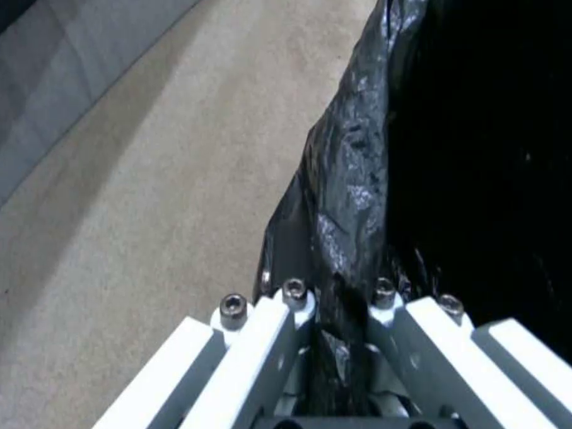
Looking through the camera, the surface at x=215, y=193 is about 50 cm away.
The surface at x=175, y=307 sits 43 cm from the camera.
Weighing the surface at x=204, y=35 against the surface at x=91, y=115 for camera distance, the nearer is the surface at x=91, y=115.
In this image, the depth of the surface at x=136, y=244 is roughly 46 cm.
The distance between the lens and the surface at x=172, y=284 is 44 cm.
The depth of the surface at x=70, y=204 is 49 cm.
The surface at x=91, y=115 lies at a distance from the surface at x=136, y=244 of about 24 cm.
